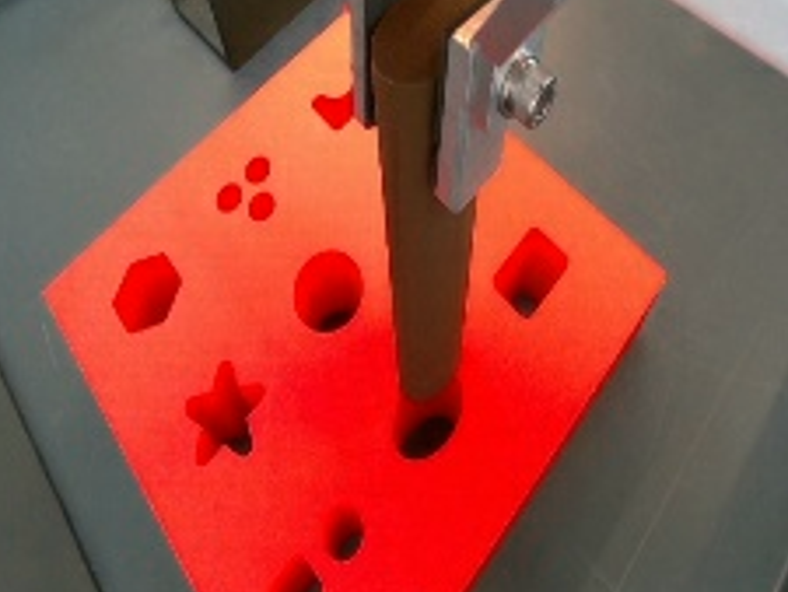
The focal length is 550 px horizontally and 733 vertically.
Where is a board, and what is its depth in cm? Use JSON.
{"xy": [162, 373], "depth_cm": 26.3}
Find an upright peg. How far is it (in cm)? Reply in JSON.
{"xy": [418, 232], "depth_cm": 15.8}
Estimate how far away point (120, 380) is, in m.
0.26
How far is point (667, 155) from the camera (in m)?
0.35
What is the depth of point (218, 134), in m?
0.32
